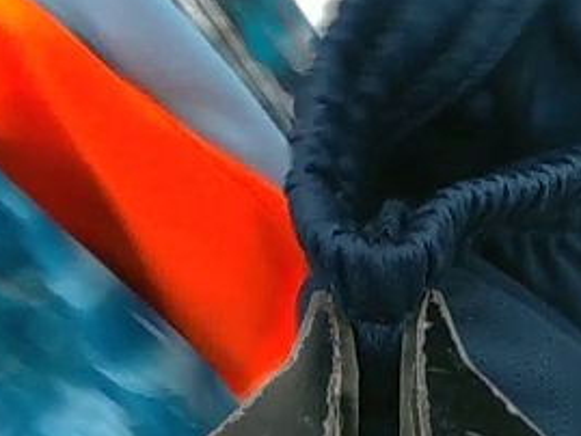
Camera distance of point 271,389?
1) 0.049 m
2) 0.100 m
2)
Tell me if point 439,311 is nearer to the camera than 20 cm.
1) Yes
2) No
1)
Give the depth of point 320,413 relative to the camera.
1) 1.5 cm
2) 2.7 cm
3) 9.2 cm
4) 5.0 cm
3)
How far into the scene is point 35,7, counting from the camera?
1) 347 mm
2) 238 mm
1)
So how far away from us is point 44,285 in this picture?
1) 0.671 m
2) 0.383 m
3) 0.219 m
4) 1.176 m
2)
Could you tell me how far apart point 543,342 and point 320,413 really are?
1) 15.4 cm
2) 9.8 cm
2)
